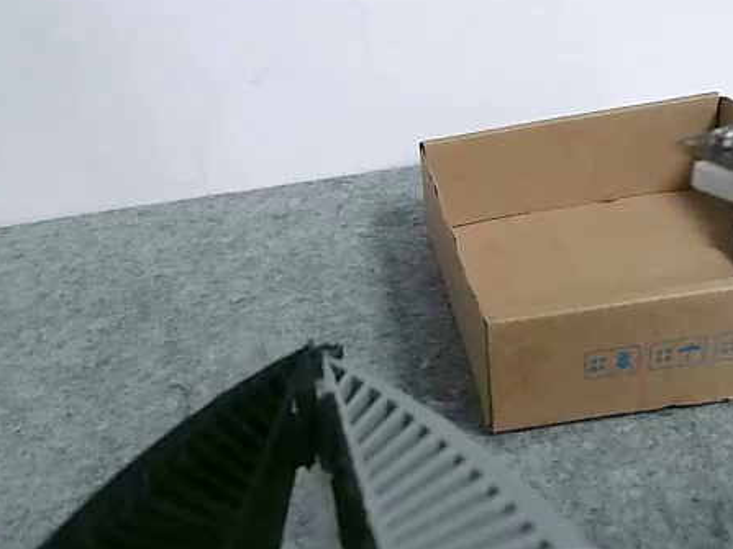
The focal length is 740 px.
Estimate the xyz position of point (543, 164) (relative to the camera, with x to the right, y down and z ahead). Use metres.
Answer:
(0.090, -0.056, 0.378)

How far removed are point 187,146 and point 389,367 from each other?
8.57 inches

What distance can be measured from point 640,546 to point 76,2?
37.9 centimetres

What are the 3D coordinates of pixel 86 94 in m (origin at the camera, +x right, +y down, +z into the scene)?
(-0.165, -0.106, 0.430)

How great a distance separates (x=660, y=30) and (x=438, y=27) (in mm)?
129

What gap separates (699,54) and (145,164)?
0.340 meters

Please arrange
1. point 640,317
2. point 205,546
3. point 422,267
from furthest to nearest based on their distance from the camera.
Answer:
point 422,267
point 640,317
point 205,546

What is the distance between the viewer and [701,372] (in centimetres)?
25.5

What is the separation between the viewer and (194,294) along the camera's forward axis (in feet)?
1.245

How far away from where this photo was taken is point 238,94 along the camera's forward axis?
0.436 metres

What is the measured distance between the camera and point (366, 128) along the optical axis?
45.2 centimetres

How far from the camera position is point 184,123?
44.3cm

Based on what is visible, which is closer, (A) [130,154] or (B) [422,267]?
(B) [422,267]

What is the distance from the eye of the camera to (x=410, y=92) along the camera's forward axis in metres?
0.442

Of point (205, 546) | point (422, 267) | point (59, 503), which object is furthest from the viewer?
point (422, 267)

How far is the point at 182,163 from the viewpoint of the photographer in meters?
0.456

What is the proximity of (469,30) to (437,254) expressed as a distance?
14.6 centimetres

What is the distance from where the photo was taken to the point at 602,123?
37.1cm

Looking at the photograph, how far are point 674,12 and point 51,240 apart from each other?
0.391m

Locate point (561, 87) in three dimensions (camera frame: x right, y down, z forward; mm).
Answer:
(117, -112, 446)

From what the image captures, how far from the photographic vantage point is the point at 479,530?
0.088 metres

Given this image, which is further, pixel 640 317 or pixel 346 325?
pixel 346 325

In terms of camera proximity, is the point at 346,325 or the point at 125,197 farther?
the point at 125,197
